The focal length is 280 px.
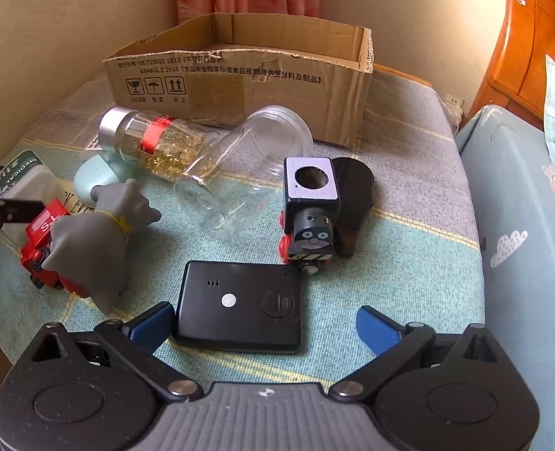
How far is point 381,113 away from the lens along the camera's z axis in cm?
29.2

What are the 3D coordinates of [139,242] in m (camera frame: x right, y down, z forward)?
(-0.093, 0.011, 0.172)

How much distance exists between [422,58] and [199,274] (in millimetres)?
1157

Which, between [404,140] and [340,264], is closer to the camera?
[340,264]

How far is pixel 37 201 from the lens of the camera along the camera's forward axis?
0.150 meters

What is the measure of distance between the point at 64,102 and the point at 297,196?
40.4cm

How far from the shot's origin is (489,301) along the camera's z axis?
1.600 feet

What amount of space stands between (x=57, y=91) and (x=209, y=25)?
0.891 ft

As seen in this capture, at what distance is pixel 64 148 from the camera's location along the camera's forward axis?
240mm

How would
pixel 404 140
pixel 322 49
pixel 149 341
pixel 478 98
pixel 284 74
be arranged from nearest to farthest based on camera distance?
pixel 149 341 < pixel 284 74 < pixel 404 140 < pixel 322 49 < pixel 478 98

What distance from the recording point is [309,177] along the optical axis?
0.151 meters

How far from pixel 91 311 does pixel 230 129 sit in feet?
0.637

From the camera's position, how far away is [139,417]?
4.1 centimetres

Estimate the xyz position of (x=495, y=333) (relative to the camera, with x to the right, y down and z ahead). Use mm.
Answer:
(466, 217, 423)

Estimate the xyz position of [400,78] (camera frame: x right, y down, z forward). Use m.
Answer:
(0.198, -0.237, 0.372)

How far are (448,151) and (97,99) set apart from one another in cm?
44.4

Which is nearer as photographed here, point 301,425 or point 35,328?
point 301,425

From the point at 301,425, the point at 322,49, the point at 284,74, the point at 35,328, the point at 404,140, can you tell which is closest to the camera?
the point at 301,425

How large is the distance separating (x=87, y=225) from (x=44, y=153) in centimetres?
22.5

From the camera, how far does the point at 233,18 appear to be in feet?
1.163

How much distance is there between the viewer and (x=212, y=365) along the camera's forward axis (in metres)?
0.129

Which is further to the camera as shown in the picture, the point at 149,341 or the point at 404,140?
the point at 404,140

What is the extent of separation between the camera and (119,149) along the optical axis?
0.590ft
